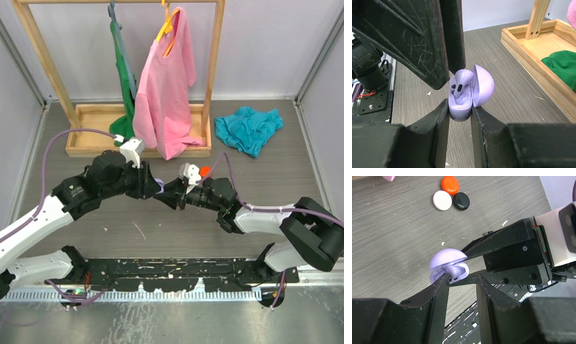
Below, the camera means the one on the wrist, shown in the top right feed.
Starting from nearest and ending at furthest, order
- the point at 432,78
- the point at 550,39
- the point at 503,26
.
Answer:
the point at 432,78, the point at 550,39, the point at 503,26

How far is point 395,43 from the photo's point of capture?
86 millimetres

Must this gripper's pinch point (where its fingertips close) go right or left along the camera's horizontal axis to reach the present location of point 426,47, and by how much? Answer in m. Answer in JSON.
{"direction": "left", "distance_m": 0.020}

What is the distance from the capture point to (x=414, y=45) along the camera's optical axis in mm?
84

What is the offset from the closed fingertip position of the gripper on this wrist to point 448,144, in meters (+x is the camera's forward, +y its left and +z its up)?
(0.136, 0.027, -0.105)

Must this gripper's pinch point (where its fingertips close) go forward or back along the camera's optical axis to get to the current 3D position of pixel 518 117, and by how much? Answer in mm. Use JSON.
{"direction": "forward", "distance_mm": 166}

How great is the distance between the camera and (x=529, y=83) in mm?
384

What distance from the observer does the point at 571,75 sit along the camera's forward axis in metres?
0.362

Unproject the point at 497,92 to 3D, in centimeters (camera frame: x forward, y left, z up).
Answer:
(37.0, -9.5, -1.9)

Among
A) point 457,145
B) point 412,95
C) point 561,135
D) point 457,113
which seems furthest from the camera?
point 412,95

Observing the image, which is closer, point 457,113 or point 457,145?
point 457,113

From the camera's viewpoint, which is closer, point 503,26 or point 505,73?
point 505,73

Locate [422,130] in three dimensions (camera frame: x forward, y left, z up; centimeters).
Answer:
(6.8, 2.0, -2.2)

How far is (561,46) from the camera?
19.05 inches

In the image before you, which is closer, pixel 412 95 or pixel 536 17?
pixel 412 95

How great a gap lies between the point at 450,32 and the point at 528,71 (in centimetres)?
36.0

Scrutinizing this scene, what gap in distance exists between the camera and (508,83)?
1.278ft

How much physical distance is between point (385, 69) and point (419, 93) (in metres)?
0.170

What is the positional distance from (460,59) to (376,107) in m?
0.331

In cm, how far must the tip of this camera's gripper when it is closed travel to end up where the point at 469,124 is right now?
18.0

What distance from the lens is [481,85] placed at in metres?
0.109

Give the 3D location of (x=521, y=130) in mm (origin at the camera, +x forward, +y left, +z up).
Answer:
(33, -14, -11)

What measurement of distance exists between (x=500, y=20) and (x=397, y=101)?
0.612 meters

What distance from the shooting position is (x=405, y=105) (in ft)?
1.190

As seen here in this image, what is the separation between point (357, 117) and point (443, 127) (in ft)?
1.172

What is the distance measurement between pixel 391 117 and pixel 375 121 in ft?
0.119

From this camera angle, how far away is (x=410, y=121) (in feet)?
1.077
